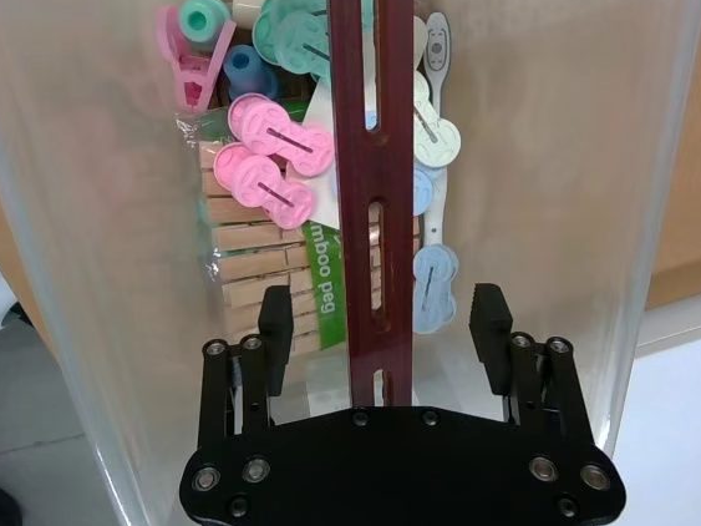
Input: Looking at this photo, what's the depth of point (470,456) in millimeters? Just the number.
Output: 112
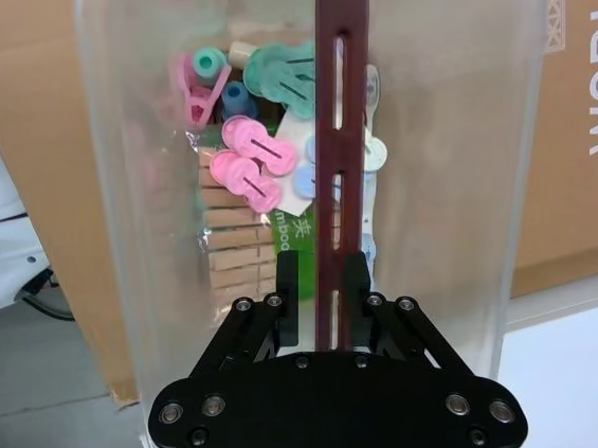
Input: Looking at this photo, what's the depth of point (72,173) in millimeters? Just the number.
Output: 321
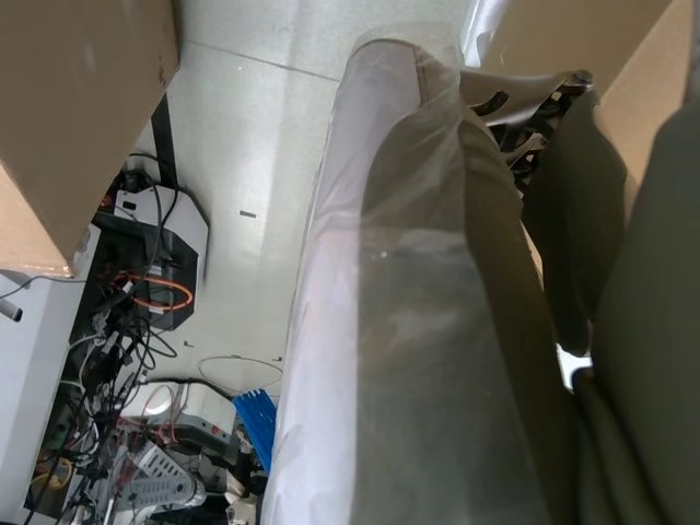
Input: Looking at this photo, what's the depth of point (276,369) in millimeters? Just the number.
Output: 1996
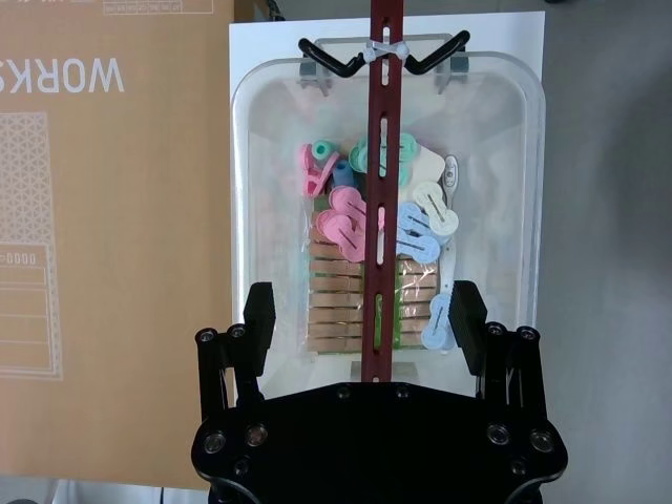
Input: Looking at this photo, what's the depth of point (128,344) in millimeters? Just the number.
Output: 499
